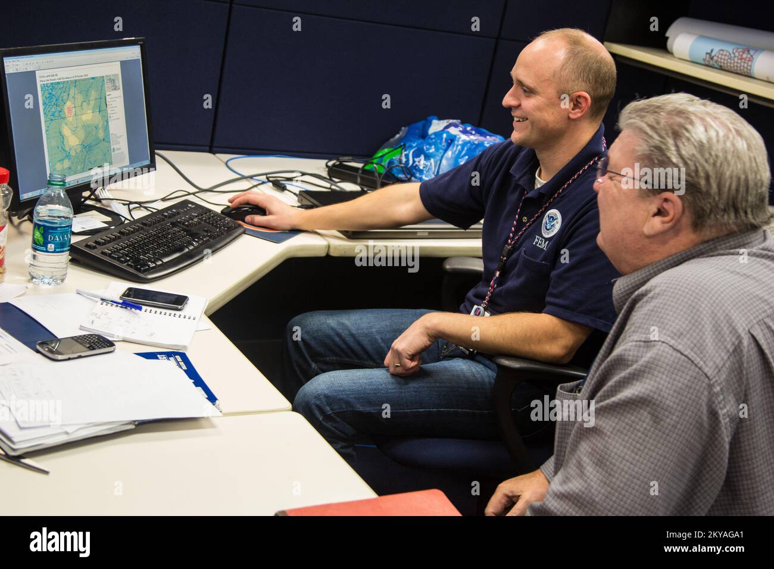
**depth check: the black keyboard at (158,243) vs the blue plastic bag at (436,146), which is farther**
It's the blue plastic bag.

**Which object has the greater depth, the spiral notebook at (146,321) or the red and white lanyard at (527,226)?**
Looks like the red and white lanyard.

**Checking: how far is the red and white lanyard at (527,226) from the black smartphone at (75,346)? [feet]**
roughly 3.1 feet

**How far back from the lens is the water bottle at (51,234)? [feet]**
Estimated at 6.9 feet.

**Seen from the camera, which is farther off, pixel (680,301) or pixel (0,102)?**
Pixel (0,102) lies farther out.

